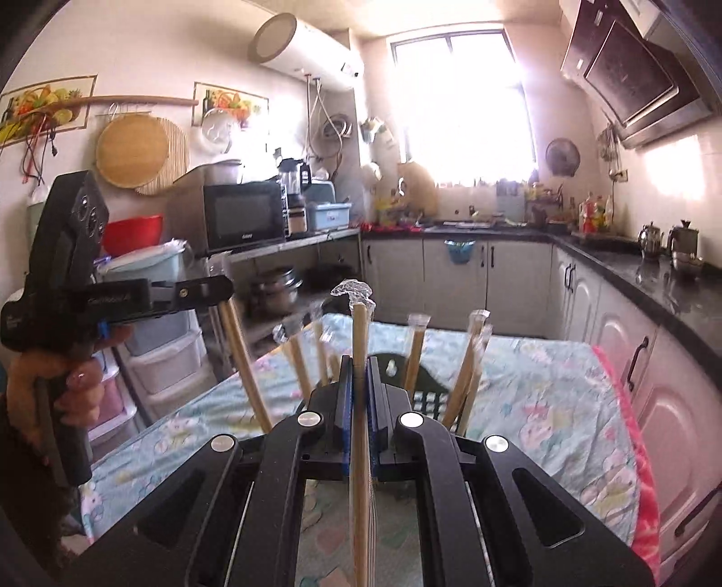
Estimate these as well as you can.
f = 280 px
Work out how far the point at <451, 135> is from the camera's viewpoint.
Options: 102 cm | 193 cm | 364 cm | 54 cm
193 cm
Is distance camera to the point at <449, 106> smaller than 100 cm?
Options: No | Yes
No
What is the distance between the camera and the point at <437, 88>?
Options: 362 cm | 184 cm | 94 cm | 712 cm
184 cm
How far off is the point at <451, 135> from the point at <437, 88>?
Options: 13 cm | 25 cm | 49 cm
49 cm
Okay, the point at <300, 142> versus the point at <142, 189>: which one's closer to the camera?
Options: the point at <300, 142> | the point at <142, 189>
the point at <142, 189>
